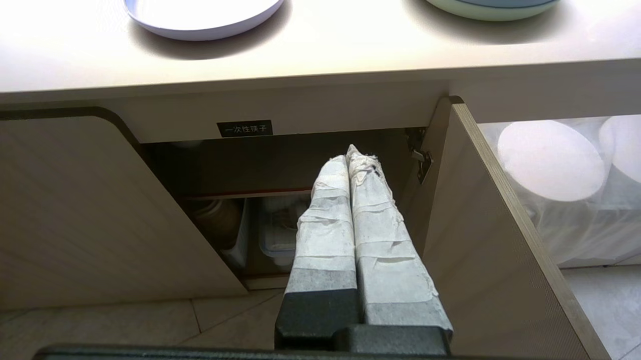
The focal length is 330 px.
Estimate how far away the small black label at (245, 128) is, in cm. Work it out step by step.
Real size ≈ 6.8 cm
Edges: (219, 130), (272, 127)
Size in the image = √((272 − 219)² + (130 − 127)²) = 53 px
Depth = focal length × real size / size in the image = 330 × 6.8 / 53 = 42.3 cm
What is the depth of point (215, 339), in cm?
103.0
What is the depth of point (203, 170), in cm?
79.0
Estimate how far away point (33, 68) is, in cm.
34.3
